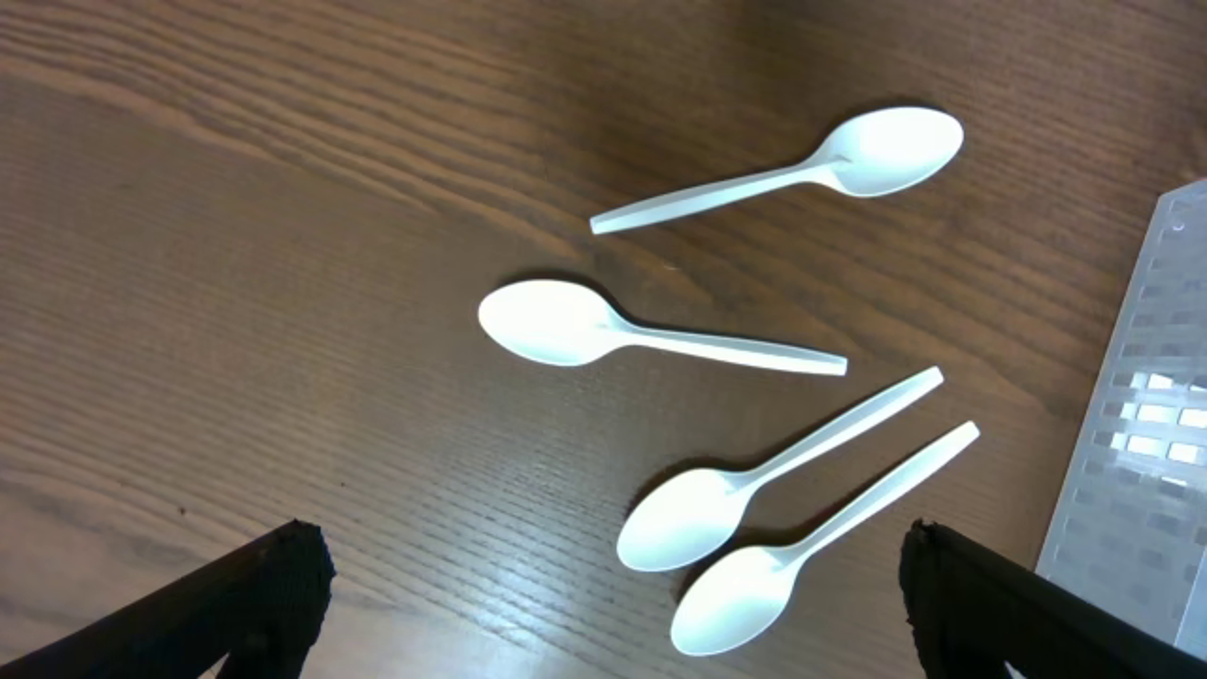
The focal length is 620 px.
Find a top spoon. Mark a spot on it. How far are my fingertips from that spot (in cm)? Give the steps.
Where the fingertips would meet: pixel (601, 557), depth: about 9.5 cm
Top spoon: pixel (828, 168), depth: about 28.0 cm
Ahead = object depth - fingertip depth = 28.0 - 9.5 = 18.5 cm
Right of the fingertips: about 10.2 cm
Down from the fingertips: about -11.2 cm
Straight-line distance = sqrt(ahead^2 + right^2 + down^2) = sqrt(18.5^2 + 10.2^2 + (-11.2)^2) = 23.9 cm
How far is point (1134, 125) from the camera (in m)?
0.28
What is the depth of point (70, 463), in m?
0.29
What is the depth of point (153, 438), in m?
0.29
